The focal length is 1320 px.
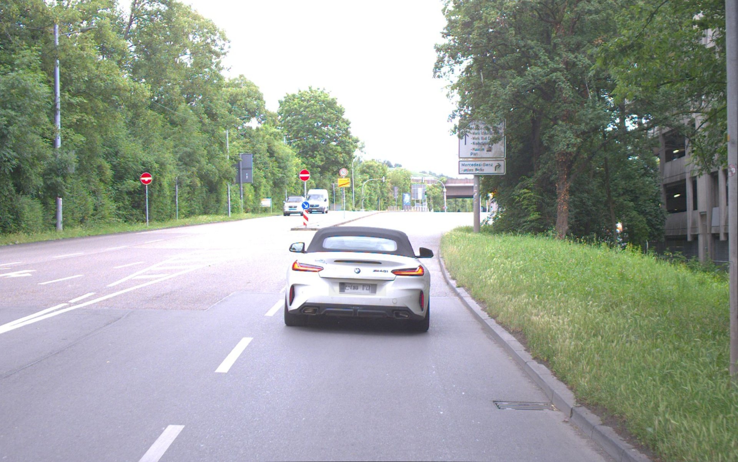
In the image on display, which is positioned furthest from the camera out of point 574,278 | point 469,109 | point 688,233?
point 688,233

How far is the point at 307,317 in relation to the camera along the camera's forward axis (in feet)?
52.1

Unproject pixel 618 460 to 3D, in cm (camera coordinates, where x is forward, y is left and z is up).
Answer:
(861, -165, -152)

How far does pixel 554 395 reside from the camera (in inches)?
460

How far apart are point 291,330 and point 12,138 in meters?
28.0

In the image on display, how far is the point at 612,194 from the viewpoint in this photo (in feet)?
191

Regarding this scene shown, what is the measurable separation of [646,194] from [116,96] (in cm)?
2439

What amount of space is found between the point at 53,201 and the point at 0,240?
10563 mm

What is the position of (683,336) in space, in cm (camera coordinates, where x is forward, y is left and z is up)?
(1392, -335, -115)

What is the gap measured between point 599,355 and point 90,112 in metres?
46.9

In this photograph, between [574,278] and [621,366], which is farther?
[574,278]

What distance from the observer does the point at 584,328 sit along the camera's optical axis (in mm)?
13797

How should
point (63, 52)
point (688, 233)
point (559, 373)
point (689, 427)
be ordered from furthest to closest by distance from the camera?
point (688, 233)
point (63, 52)
point (559, 373)
point (689, 427)

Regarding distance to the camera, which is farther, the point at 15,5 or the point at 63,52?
the point at 63,52

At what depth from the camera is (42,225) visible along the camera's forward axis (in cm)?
4835

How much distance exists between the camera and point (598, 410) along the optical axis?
10054mm

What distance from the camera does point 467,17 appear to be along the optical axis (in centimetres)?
5340

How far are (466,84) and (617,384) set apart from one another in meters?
42.7

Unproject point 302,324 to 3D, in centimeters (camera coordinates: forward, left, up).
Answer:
(1637, 79, -121)

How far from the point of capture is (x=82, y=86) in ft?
182

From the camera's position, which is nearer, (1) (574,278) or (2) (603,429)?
(2) (603,429)

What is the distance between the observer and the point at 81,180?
5113 centimetres

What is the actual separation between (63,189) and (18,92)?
952cm
